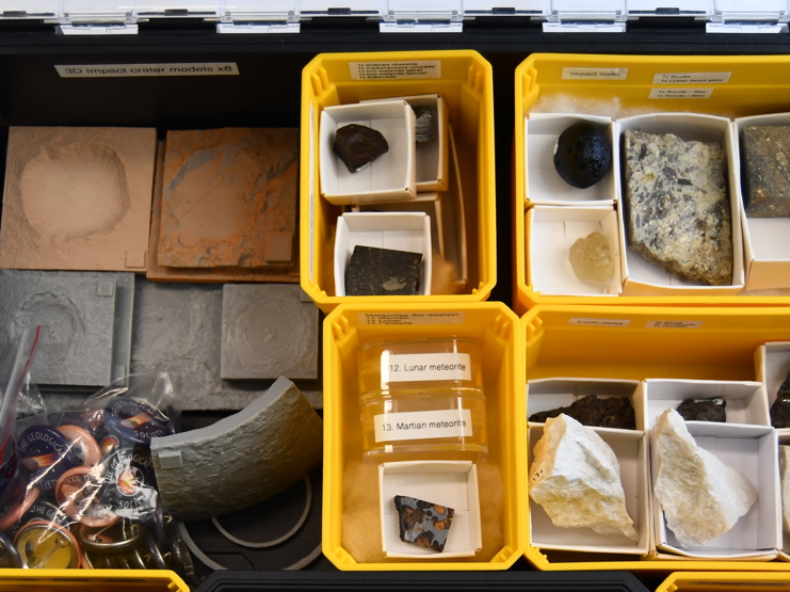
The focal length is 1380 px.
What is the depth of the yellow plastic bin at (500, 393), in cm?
61.1
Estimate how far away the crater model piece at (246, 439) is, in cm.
63.3
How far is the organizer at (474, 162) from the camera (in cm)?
63.0
